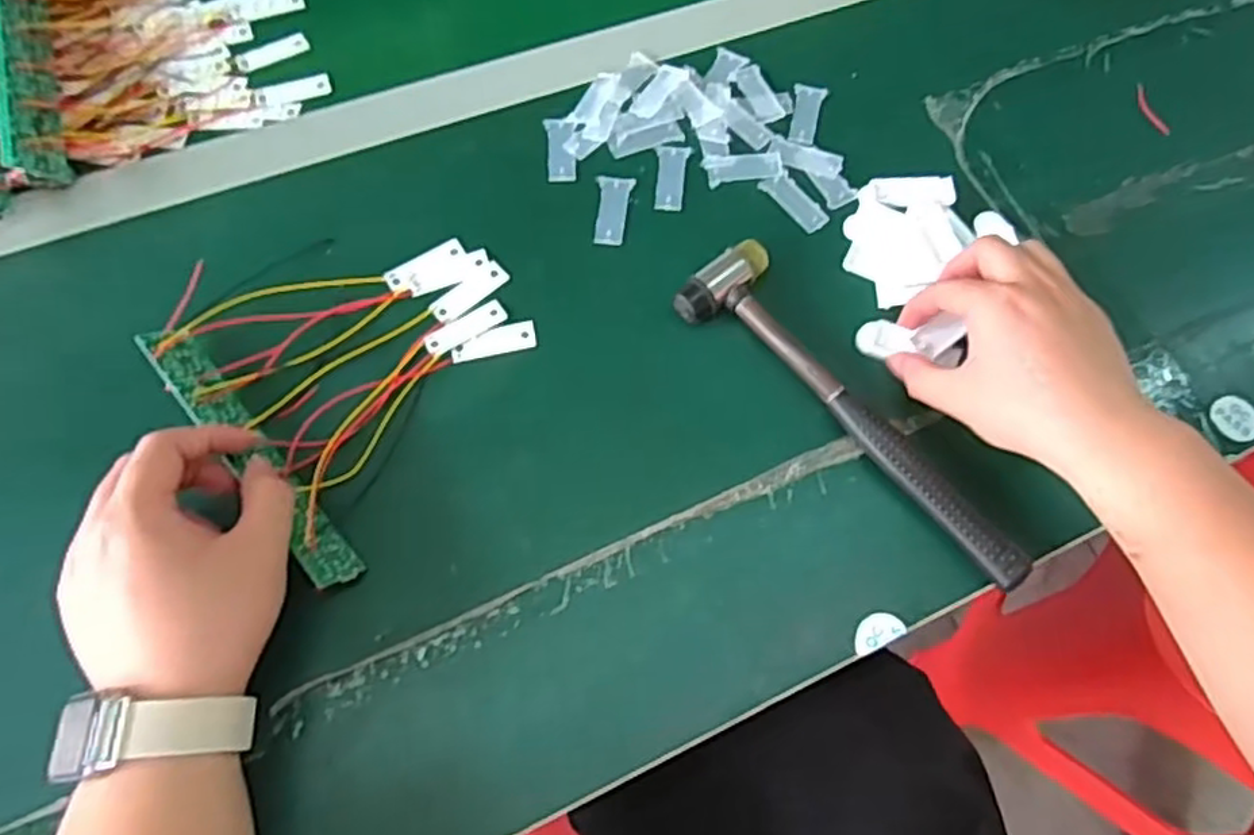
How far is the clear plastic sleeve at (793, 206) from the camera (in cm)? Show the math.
Opposite edges: (768, 178), (822, 228)
Physical size ≈ 4.7 cm
Size in the image = √((822 - 768)² + (228 - 178)²) = 74 px
Focal length ≈ 820 px
Depth = focal length · physical size / size in the image = 820 · 4.7 / 74 = 52.1 cm
